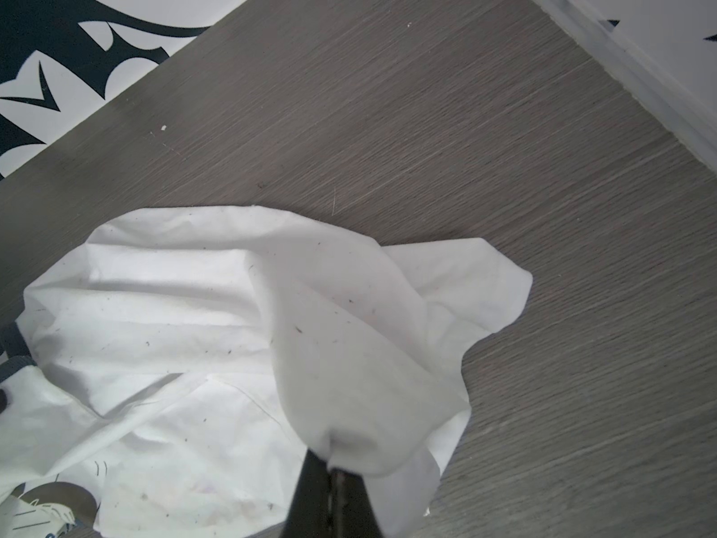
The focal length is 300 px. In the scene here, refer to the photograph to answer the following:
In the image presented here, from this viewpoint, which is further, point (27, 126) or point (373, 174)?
point (27, 126)

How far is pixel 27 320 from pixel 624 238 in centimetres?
54.6

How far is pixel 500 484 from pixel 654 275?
0.161 meters

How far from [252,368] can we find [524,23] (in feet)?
1.192

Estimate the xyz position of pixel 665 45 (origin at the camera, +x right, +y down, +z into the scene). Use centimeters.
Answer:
(23.1, -15.9, 25.3)

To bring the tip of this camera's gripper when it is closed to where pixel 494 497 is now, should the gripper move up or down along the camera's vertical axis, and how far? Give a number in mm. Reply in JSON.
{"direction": "down", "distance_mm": 85}

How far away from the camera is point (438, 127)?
276mm

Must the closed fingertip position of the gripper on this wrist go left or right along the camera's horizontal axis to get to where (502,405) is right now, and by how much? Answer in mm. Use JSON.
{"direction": "right", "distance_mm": 105}

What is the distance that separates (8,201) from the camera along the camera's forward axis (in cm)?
40.0

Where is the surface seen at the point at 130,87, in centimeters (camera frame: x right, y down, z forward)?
(-32.4, -24.1, 39.9)

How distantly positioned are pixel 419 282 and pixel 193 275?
0.639 ft

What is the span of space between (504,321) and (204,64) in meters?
0.440

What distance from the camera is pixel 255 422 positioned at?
216mm

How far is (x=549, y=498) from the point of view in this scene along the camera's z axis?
0.194 meters

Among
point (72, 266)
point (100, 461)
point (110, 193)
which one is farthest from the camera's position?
point (110, 193)

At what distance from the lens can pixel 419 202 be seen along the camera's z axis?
0.262 meters

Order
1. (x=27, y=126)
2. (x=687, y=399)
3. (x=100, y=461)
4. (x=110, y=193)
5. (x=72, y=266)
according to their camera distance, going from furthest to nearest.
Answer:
1. (x=27, y=126)
2. (x=110, y=193)
3. (x=72, y=266)
4. (x=100, y=461)
5. (x=687, y=399)

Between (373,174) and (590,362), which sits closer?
(590,362)

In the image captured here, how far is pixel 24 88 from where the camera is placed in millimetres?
367

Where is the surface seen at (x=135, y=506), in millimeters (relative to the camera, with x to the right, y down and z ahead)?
(-179, 179, 225)

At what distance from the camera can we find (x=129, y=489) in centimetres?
22.8

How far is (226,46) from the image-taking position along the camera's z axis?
37.3 cm

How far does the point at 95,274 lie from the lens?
0.933 feet

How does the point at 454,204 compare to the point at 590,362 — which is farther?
the point at 454,204

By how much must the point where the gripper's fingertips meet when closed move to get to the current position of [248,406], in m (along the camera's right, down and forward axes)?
(-0.074, 0.046, 0.127)

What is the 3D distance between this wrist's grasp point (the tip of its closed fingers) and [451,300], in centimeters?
15.3

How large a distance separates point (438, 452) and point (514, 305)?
0.353 ft
